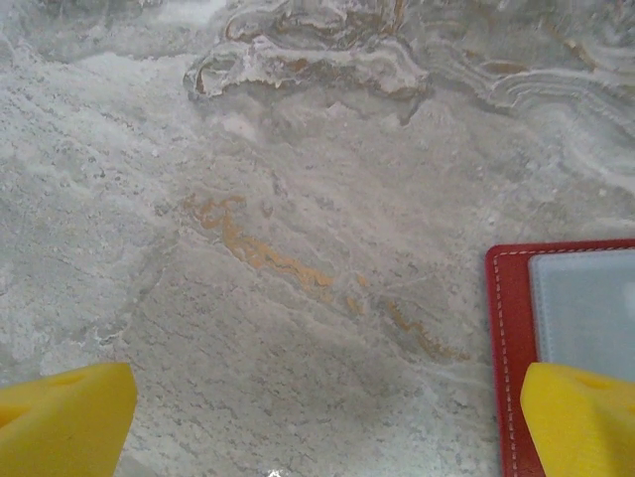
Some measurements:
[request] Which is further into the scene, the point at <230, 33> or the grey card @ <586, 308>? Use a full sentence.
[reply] Checking the point at <230, 33> against the grey card @ <586, 308>, the farther from the camera turns out to be the point at <230, 33>.
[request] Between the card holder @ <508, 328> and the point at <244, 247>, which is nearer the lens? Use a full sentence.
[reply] In this photo, of the point at <244, 247> and the card holder @ <508, 328>, the one closer to the camera is the card holder @ <508, 328>.
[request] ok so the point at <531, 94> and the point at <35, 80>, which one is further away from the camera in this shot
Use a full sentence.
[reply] Between the point at <531, 94> and the point at <35, 80>, the one lying at greater depth is the point at <35, 80>.
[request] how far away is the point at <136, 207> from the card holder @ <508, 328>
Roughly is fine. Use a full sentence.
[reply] distance from the card holder @ <508, 328> to the point at <136, 207> is roughly 16 centimetres
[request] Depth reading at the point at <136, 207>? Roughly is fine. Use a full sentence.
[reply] The point at <136, 207> is at a depth of 17 centimetres.
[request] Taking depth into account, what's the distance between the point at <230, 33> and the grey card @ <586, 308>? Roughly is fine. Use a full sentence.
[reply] The real-world distance between the point at <230, 33> and the grey card @ <586, 308> is approximately 18 centimetres.
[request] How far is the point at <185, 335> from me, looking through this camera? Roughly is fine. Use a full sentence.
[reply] In camera coordinates, the point at <185, 335> has a depth of 16 centimetres.
